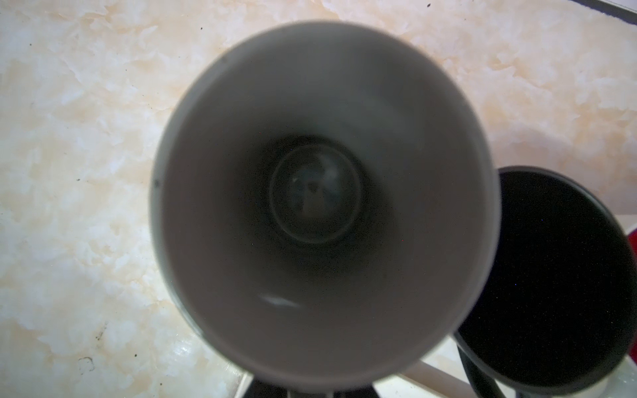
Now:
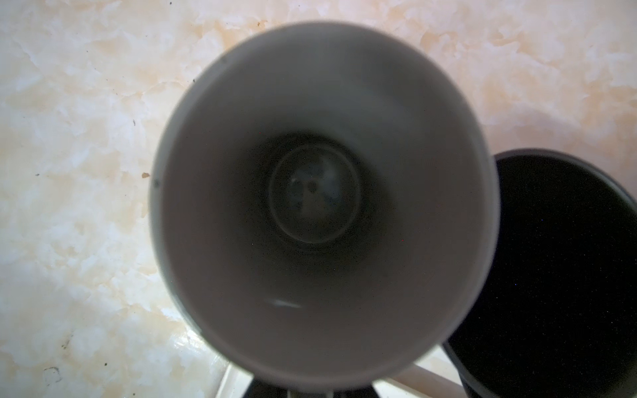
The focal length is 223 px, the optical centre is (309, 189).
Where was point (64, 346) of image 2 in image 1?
[97, 338]
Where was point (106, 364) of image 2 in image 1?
[135, 355]
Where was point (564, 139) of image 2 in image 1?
[558, 155]
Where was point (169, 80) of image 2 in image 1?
hidden
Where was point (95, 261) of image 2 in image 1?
[128, 260]
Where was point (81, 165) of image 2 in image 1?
[118, 172]
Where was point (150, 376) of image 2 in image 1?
[176, 367]
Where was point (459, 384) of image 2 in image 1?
[465, 381]
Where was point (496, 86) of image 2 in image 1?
[495, 106]
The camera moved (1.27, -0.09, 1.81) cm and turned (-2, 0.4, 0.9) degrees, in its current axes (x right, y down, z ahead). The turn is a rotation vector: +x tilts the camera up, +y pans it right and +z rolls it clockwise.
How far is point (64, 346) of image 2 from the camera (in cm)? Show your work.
Match in image 1: (97, 338)
Lens distortion: small, but non-square pixels can throw off triangulation
Depth by eye ≈ 17.5 cm
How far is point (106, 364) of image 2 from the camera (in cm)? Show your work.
Match in image 1: (135, 355)
Lens distortion: small, but non-square pixels can throw off triangulation
Depth by eye ≈ 17.3 cm
